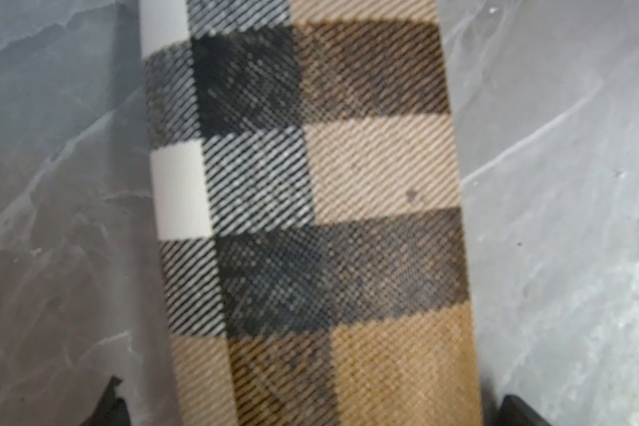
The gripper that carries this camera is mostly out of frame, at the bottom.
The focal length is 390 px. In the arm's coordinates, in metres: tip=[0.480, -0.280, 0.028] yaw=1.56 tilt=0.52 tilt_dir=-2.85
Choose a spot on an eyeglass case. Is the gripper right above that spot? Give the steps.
Eyeglass case: pixel (303, 161)
Where the gripper would land: (317, 418)
Gap right in the image ~ 0.002 m
Gap up in the image ~ 0.056 m
Image right, in the arm's axes = (cos(yaw), sin(yaw)) = (cos(1.56), sin(1.56)) = (0.011, 1.000)
Image up, in the arm's axes = (-sin(yaw), cos(yaw)) = (-1.000, 0.011)
Move = gap right * image right + gap up * image up = 0.002 * (0.011, 1.000) + 0.056 * (-1.000, 0.011) = (-0.056, 0.003) m
Goal = tip + move = (0.480, -0.280) + (-0.056, 0.003) = (0.424, -0.277) m
Distance to move = sqrt((-0.056)**2 + 0.003**2) = 0.056 m
Lined up (within 0.02 m)? 0.056 >= 0.02, so no
